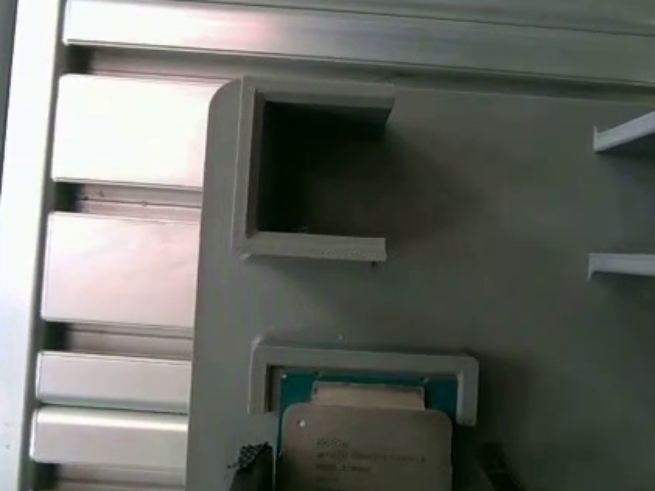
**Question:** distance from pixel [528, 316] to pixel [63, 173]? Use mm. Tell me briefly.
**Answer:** The estimated distance from pixel [63, 173] to pixel [528, 316] is 137 millimetres.

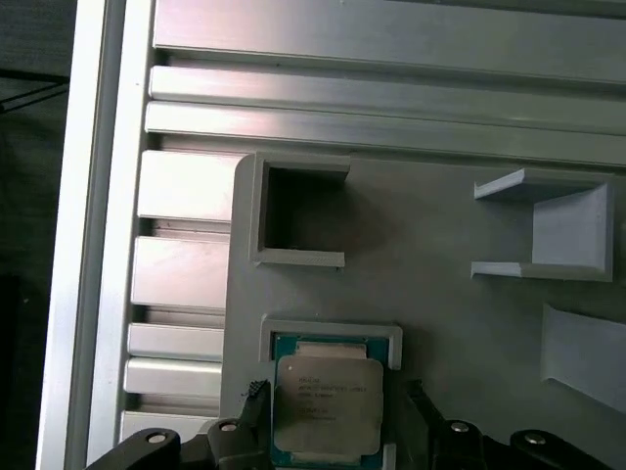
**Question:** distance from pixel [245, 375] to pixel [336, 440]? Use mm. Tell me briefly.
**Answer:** The estimated distance from pixel [336, 440] to pixel [245, 375] is 46 millimetres.

